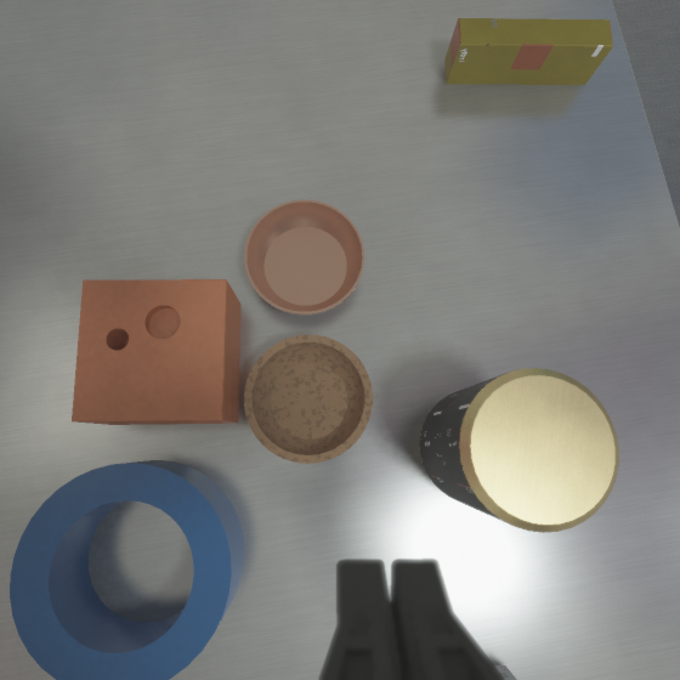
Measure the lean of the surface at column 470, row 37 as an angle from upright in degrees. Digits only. 89
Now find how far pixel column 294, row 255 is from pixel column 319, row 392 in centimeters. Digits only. 10
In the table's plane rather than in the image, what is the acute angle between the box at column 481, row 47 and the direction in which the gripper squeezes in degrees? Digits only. 0
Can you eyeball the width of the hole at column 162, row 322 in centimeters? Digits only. 2
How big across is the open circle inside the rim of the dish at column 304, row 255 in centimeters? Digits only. 7
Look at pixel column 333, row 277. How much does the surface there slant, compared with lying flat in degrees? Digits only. 0
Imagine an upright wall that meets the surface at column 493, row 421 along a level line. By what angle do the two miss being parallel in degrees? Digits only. 90
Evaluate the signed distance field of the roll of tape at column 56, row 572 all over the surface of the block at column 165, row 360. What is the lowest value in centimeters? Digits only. 2
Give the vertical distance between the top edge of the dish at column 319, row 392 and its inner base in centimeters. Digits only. 2
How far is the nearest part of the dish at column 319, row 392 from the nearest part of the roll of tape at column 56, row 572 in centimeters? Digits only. 4
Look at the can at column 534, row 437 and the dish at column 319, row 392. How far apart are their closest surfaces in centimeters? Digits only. 4
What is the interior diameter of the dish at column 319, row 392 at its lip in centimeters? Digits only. 7
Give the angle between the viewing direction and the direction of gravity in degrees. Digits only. 11
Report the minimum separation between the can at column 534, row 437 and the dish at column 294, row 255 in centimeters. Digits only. 9
